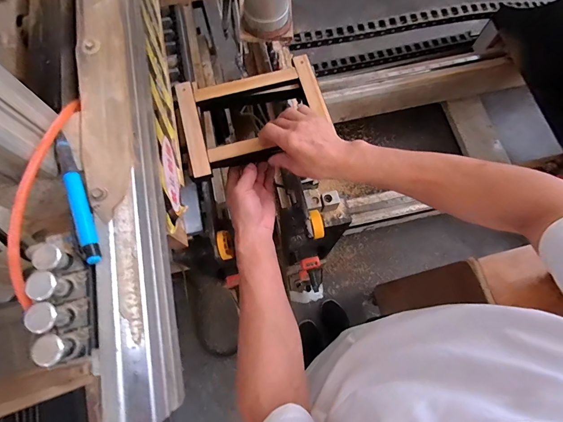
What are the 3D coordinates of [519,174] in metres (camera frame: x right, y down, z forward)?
(0.265, -0.041, 0.357)

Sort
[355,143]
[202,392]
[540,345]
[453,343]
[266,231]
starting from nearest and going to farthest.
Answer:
[540,345], [453,343], [355,143], [266,231], [202,392]

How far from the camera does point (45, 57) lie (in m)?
0.599

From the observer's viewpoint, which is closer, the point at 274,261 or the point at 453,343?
the point at 453,343

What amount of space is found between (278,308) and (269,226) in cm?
12.7

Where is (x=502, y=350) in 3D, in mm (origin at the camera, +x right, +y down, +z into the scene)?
(166, 105, 240)

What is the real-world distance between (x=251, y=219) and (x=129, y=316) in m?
0.248

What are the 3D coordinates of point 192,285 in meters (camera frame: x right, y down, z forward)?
(-0.427, 0.359, 1.531)

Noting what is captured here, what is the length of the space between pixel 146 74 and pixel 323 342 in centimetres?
132.2

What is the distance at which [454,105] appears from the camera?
1722 millimetres

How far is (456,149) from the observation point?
173.8 centimetres

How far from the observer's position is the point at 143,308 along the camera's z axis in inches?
9.97

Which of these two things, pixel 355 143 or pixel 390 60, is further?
pixel 390 60

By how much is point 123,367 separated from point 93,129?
0.659 ft

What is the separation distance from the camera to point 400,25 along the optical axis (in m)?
1.491

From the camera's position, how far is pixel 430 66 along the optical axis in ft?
5.015

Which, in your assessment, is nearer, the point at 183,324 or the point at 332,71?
the point at 183,324

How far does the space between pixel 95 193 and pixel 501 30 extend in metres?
1.956

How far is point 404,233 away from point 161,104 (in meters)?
1.400

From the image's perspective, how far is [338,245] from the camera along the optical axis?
1.553 meters

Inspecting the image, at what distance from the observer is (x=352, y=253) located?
1.563m

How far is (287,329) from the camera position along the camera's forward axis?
0.429m

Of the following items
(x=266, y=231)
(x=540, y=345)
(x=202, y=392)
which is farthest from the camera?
(x=202, y=392)
